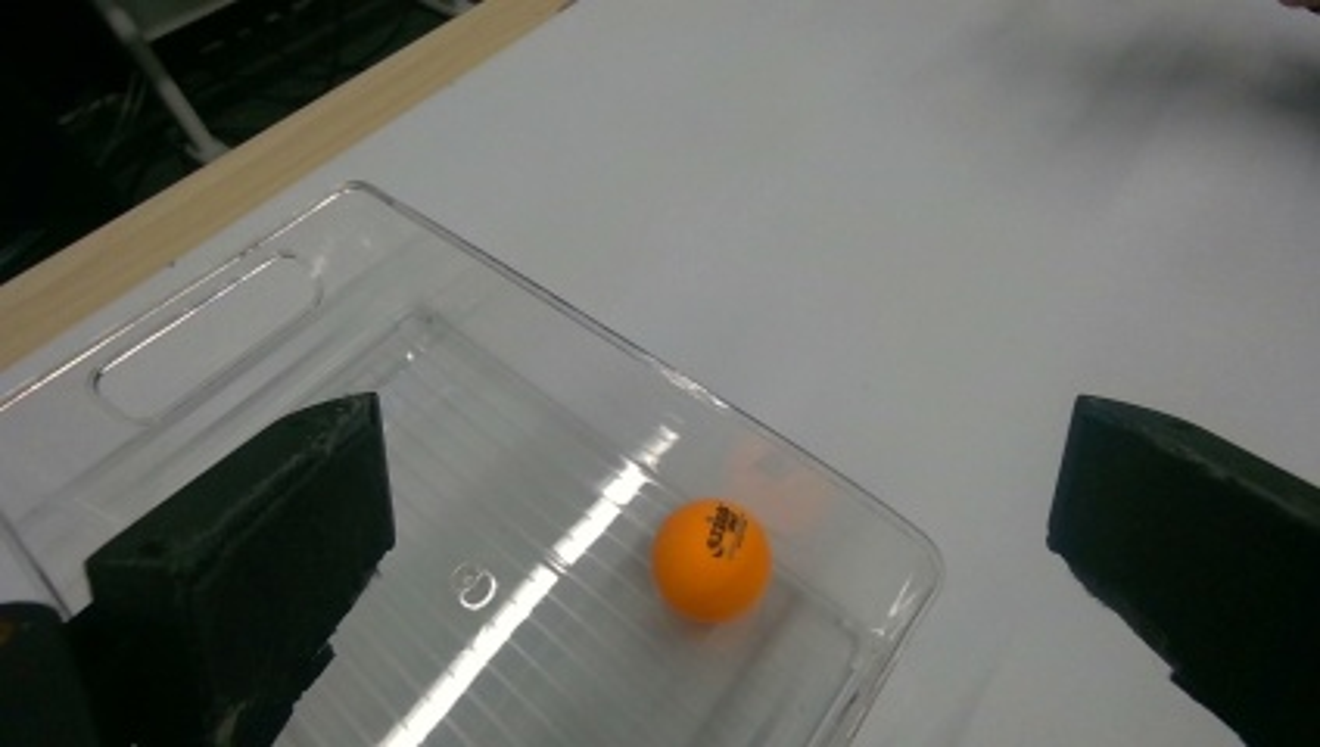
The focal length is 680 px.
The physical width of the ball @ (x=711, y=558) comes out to 38 millimeters.
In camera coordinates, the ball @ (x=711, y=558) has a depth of 211 millimeters.
